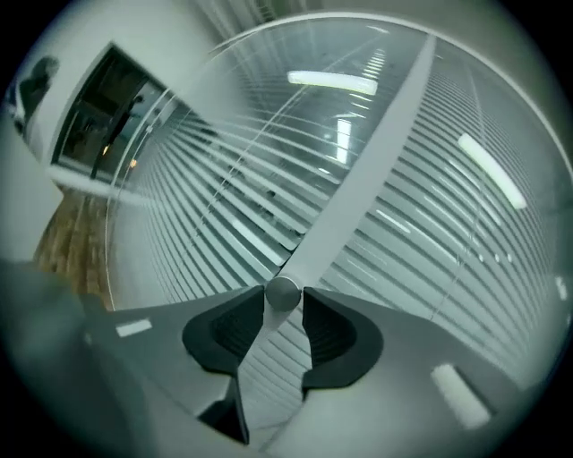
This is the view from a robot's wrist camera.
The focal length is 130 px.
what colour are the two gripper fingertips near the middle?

the gripper fingertips are black.

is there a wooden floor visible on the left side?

yes, some wooden floor shows on the left.

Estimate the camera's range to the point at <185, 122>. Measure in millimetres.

315 millimeters

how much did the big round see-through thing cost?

can't tell from the photo

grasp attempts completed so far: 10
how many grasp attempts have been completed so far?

10 grasp attempts have been completed so far.

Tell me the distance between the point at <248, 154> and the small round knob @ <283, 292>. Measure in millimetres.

201 millimeters

